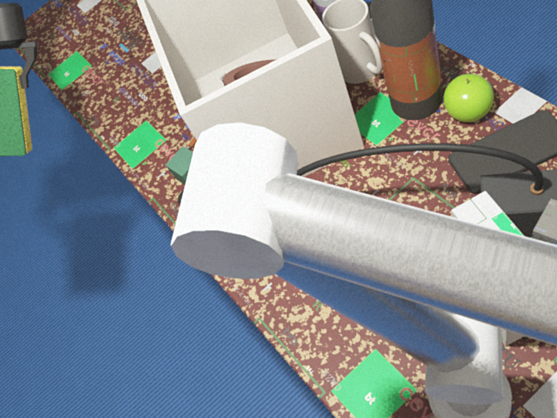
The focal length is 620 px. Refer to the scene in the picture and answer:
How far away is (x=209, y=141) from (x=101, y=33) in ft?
3.21

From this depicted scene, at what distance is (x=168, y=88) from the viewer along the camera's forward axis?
1100 mm

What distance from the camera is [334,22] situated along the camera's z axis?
37.16 inches

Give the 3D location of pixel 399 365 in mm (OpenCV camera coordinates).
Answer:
(143, 185, 738)

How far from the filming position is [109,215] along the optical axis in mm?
2053

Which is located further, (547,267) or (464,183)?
(464,183)

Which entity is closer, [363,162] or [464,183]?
[464,183]

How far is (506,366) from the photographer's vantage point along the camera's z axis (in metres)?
0.70

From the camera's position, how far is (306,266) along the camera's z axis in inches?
13.97

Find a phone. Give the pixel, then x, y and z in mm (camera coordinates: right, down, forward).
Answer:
(519, 138), at (321, -93, 836)

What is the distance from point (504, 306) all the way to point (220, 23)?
31.92 inches

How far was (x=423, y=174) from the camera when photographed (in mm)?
860

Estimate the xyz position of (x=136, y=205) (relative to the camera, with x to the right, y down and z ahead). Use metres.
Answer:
(-0.468, -0.012, 2.041)

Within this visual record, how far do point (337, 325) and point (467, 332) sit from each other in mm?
278

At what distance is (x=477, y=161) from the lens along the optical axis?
0.84m

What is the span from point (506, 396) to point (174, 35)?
713mm

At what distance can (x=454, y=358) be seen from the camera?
0.51 meters

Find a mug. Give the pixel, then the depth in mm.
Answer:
(353,40), 901 mm
